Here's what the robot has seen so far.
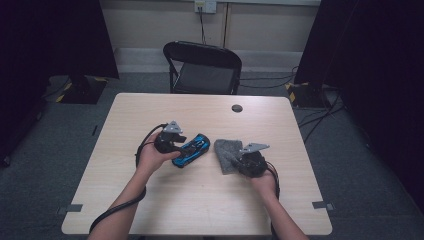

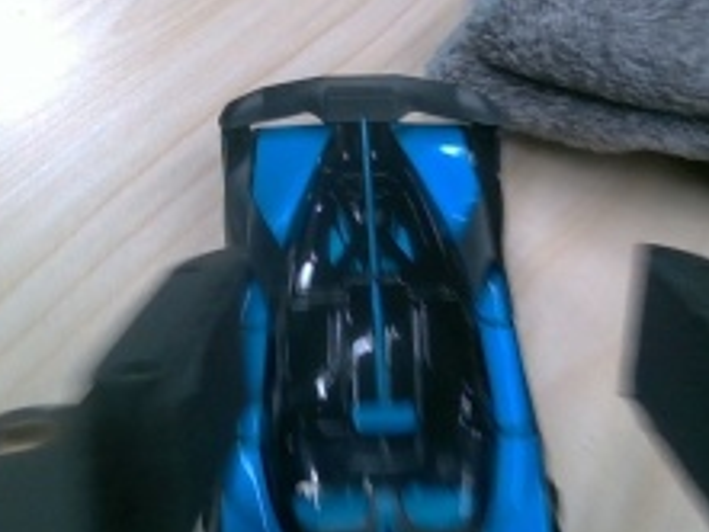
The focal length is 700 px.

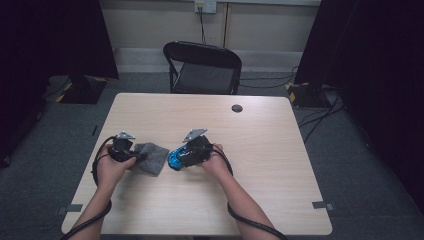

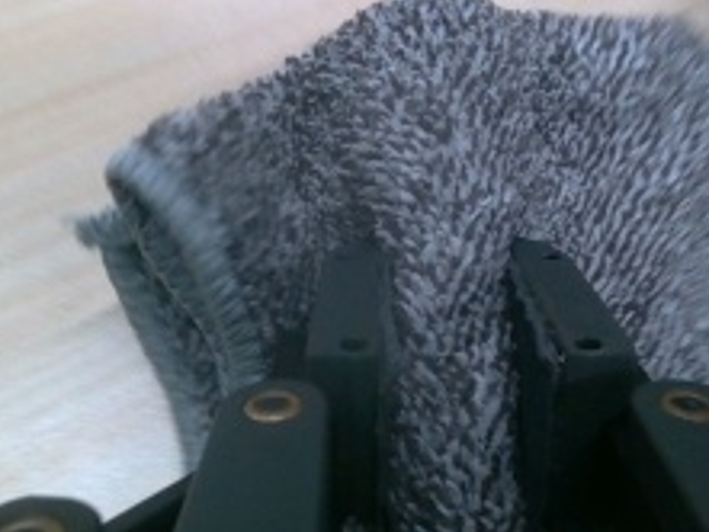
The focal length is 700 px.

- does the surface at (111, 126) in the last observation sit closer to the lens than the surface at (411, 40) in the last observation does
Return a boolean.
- false
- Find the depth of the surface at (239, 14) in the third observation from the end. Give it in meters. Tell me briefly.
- I'd estimate 0.233 m.
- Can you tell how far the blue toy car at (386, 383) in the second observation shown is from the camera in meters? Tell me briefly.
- 0.135 m, roughly.
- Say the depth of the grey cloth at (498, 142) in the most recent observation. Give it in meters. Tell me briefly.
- Its depth is about 0.087 m.
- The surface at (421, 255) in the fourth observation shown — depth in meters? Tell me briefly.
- The surface at (421, 255) in the fourth observation shown sits about 0.081 m away.
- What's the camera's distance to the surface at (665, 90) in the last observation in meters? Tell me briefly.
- Somewhere near 0.093 m.
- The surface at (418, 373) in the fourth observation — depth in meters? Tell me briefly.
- Around 0.077 m.
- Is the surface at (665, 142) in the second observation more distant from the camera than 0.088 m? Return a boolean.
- true
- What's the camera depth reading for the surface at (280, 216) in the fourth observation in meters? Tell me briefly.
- The surface at (280, 216) in the fourth observation sits about 0.085 m away.
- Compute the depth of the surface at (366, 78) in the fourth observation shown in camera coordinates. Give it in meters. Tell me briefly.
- Close to 0.086 m.
